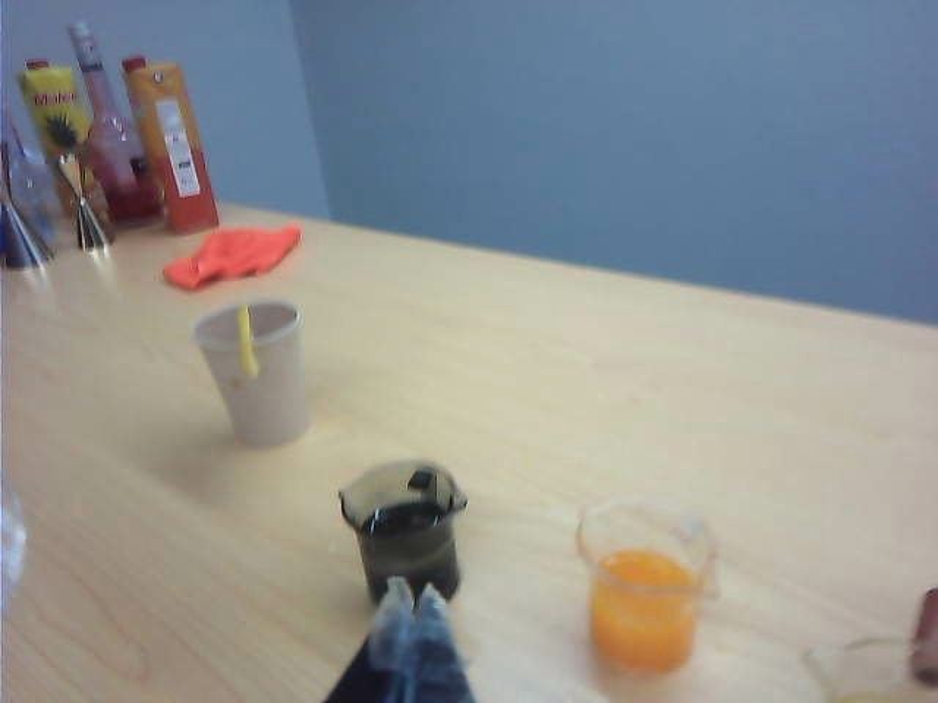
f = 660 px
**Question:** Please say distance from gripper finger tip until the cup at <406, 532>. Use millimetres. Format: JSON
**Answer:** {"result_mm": 238}

